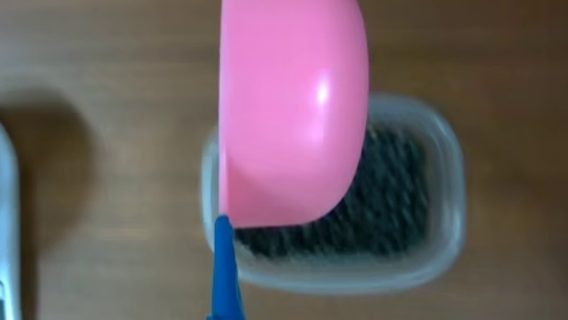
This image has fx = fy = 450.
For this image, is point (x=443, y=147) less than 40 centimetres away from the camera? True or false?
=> true
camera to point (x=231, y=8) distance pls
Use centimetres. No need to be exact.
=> 12 centimetres
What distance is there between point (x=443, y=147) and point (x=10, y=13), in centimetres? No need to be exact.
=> 37 centimetres
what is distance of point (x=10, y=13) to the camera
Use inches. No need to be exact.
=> 15 inches
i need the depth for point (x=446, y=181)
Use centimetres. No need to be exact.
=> 29 centimetres
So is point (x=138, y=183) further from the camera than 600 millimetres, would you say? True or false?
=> false
